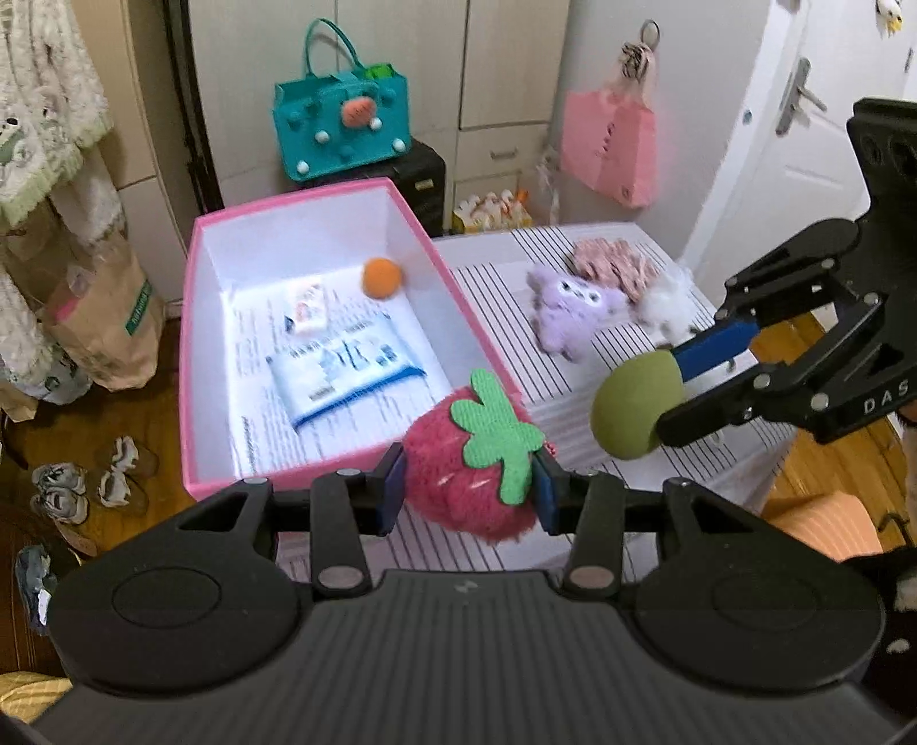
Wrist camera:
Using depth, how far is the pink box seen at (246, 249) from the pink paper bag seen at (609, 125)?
965 millimeters

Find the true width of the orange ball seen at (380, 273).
40 millimeters

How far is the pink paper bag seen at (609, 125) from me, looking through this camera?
960 millimeters

